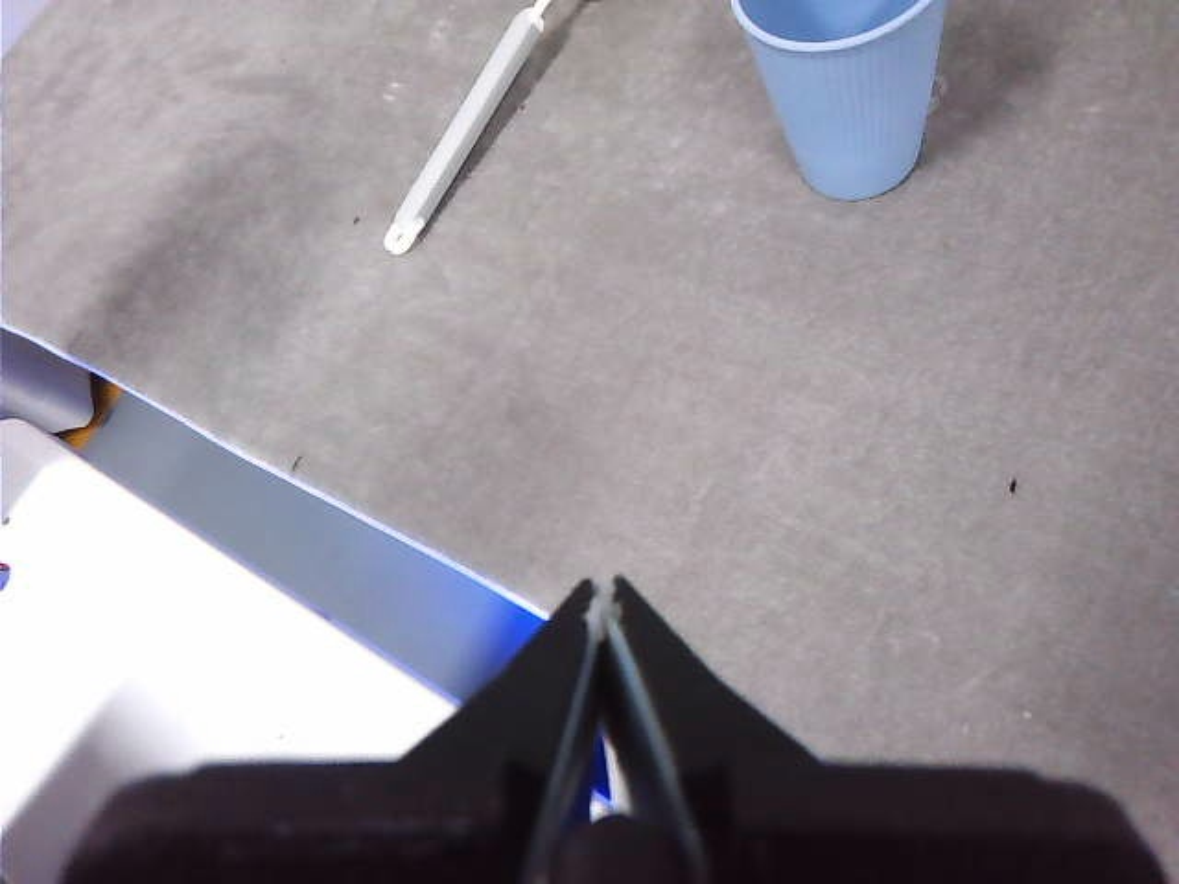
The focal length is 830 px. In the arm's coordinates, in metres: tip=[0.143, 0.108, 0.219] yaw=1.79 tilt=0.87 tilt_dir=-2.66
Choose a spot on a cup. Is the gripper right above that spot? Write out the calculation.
Cup: at (844, 65)
Going straight down, the gripper lands at: (762, 750)
Error right in the image ≈ 0.060 m
Error up in the image ≈ 0.226 m
Image right, in the arm's axes = (cos(yaw), sin(yaw)) = (cos(1.79), sin(1.79)) = (-0.217, 0.976)
Image up, in the arm's axes = (-sin(yaw), cos(yaw)) = (-0.976, -0.217)
Move = error right × image right + error up × image up = 0.060 × (-0.217, 0.976) + 0.226 × (-0.976, -0.217) = (-0.234, 0.010) m
Target = tip + move = (0.143, 0.108) + (-0.234, 0.010) = (-0.091, 0.118) m
Length of the move = √((-0.234)² + 0.010²) = 0.234 m
Lined up (within 0.02 m)? 0.234 ≥ 0.02, so no
